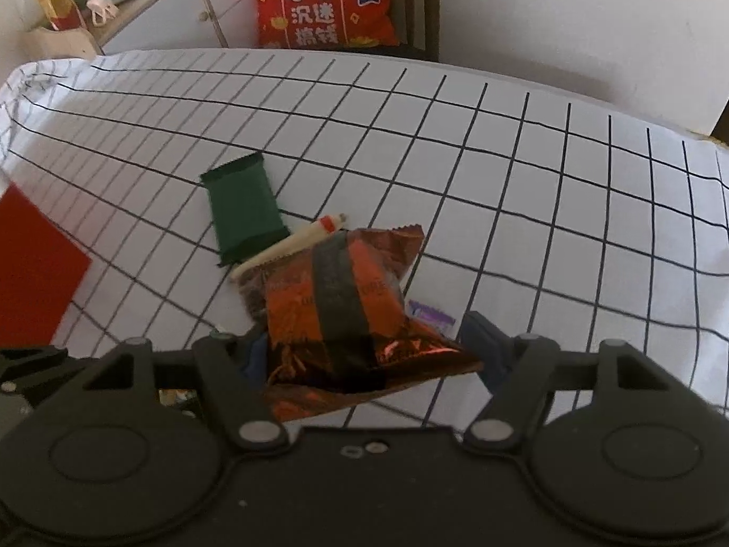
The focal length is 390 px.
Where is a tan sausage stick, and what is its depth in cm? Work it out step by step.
Position in the image: (323, 222)
Edge pixels: (230, 280), (345, 215)
Size in the image = sqrt((345 - 230)^2 + (280 - 215)^2) = 132 px
Real size: about 8.5 cm
Depth = focal length * real size / size in the image = 390 * 8.5 / 132 = 25.1 cm
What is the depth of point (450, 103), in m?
0.311
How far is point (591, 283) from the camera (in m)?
0.214
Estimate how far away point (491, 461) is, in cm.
5.0
